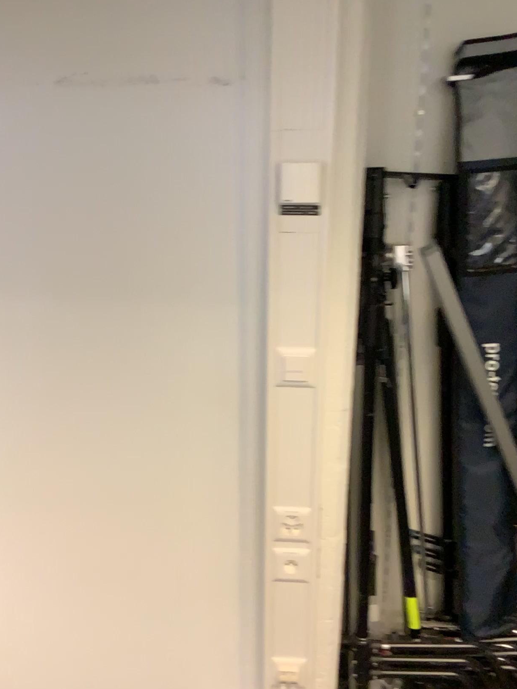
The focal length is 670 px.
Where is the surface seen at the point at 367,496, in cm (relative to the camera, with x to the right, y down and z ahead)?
(30, 42, 184)

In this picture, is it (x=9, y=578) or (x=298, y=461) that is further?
(x=9, y=578)

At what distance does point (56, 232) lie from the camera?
149 cm

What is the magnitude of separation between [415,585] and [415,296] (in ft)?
2.91

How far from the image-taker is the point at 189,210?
145 centimetres

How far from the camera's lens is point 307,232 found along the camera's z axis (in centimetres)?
136

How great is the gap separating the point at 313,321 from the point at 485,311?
48cm

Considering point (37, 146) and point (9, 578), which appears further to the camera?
point (9, 578)

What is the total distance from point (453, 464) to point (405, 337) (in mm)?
365

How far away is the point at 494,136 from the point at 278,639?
130 cm

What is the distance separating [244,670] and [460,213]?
132 cm

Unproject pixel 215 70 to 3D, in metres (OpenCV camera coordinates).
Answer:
(-0.09, -0.55, 1.36)

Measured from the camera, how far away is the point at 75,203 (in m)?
1.47

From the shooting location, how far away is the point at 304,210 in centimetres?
134

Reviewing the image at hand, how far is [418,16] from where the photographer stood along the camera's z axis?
1.59 m

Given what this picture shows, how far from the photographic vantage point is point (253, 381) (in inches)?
61.1

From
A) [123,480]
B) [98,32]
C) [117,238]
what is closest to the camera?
[98,32]

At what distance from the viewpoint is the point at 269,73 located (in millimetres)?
1287

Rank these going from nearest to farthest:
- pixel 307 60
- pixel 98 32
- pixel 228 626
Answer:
1. pixel 307 60
2. pixel 98 32
3. pixel 228 626

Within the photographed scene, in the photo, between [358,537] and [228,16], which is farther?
[358,537]

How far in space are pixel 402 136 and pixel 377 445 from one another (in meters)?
0.84

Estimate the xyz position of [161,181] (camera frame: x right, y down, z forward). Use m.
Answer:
(-0.21, -0.35, 1.44)

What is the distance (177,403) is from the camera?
5.24ft
